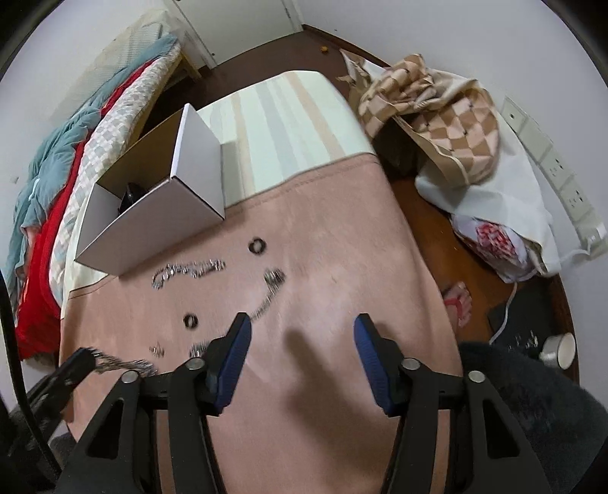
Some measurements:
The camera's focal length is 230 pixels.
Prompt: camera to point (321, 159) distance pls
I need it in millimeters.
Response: I'd estimate 193 mm.

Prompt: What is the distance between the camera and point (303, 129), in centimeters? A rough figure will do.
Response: 21 cm from the camera.

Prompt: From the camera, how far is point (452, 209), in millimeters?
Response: I'd estimate 501 mm.

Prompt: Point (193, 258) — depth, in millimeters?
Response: 199 mm or so.

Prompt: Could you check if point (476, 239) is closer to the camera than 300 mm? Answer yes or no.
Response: No.

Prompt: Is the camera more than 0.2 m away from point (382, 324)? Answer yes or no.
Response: No.

